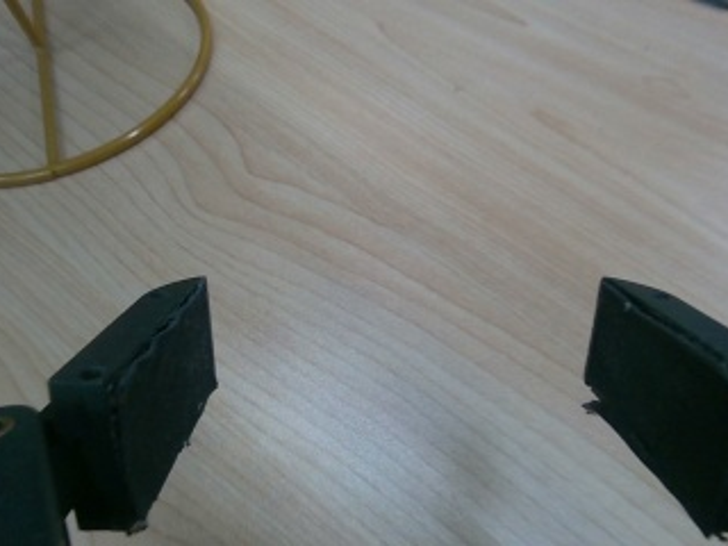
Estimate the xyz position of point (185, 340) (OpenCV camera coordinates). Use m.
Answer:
(-0.030, 0.011, 0.084)

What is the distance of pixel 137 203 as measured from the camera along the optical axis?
0.618 feet

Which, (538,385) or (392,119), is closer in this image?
(538,385)

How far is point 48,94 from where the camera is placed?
8.46 inches

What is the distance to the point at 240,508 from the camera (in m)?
0.138

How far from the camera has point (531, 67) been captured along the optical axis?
235 mm

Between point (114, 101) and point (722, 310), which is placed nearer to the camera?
point (722, 310)

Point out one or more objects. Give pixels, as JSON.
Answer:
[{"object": "ring", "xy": [48, 112]}]

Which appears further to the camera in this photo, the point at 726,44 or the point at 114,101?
the point at 726,44

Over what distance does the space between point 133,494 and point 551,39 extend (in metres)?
0.263

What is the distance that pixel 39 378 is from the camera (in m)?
0.154

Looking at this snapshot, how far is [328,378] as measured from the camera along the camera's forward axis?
0.157m

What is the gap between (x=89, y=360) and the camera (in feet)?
0.218

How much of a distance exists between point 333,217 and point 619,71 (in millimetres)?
160

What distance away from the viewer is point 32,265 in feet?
0.572

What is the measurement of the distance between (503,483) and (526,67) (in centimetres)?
18.7

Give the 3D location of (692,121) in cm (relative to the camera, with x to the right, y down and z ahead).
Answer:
(14.7, -6.8, 22.1)

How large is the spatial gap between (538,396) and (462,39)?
17.7cm
